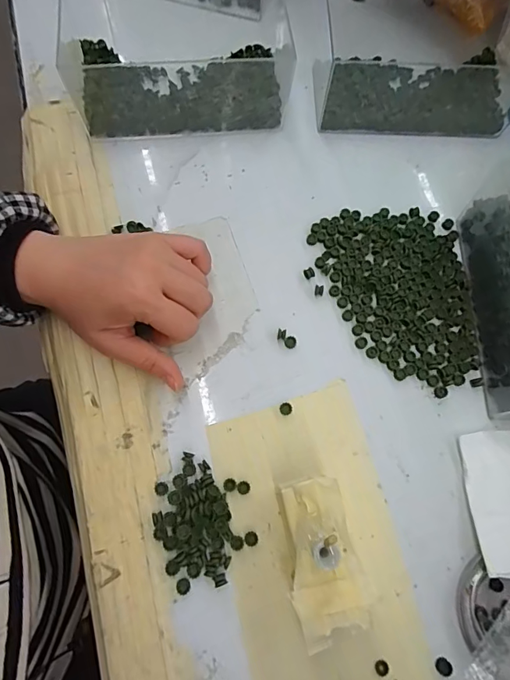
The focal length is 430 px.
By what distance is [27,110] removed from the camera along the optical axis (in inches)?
15.09

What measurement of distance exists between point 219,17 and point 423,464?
0.469 metres

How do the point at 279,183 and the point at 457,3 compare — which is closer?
the point at 279,183

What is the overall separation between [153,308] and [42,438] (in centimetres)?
22.6

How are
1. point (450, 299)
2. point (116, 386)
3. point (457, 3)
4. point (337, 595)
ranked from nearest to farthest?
1. point (337, 595)
2. point (116, 386)
3. point (450, 299)
4. point (457, 3)

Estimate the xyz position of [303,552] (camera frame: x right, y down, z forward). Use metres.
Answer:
(0.028, 0.124, 0.249)

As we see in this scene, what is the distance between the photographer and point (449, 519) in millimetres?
288

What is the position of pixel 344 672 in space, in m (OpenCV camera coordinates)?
(0.055, 0.201, 0.259)

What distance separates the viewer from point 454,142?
1.293ft

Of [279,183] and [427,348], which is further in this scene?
[279,183]

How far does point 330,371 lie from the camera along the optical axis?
1.045 ft

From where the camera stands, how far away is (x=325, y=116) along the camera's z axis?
1.240ft

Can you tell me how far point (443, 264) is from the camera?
347 millimetres

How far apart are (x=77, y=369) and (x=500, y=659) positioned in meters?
0.329

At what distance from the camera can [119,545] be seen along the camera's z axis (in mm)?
275

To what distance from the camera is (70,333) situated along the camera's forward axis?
31.1cm

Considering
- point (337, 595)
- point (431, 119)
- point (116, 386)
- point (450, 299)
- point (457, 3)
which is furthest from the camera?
point (457, 3)

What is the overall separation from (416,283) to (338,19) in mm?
320

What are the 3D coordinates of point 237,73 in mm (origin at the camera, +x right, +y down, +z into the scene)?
(-16, -237, 381)

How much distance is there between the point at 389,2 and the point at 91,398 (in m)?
0.484

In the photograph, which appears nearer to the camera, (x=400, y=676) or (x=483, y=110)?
(x=400, y=676)

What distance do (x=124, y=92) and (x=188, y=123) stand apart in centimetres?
5.9

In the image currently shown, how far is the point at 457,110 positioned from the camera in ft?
1.280
